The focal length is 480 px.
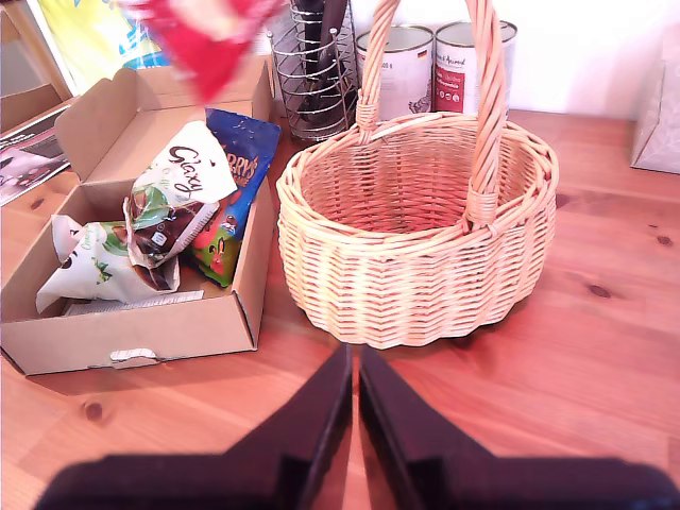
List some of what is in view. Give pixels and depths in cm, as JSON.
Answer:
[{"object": "cardboard box", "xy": [143, 344], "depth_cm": 38.2}, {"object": "bench", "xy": [595, 352], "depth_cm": 36.3}, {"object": "woven basket", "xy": [414, 267], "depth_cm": 30.0}]

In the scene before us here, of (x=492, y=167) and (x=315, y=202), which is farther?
(x=315, y=202)

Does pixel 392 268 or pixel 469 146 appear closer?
pixel 392 268

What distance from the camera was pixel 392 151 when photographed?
42.7cm

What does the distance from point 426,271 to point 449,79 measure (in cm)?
38.5

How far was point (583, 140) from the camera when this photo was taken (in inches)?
23.69

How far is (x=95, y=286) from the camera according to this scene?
0.424 metres

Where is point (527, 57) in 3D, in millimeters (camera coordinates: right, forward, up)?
(239, 640, 264)

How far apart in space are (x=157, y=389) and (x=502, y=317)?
0.273 metres

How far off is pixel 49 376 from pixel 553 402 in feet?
1.288

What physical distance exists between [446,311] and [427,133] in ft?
0.553

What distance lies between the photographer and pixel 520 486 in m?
0.053

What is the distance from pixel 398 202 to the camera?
1.507 ft

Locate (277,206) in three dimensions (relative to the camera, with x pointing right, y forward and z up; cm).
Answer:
(-8.1, 56.2, 6.0)

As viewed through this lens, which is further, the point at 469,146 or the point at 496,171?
the point at 469,146

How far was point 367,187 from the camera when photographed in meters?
0.442

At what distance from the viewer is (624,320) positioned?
0.384 m

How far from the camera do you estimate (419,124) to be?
413 millimetres
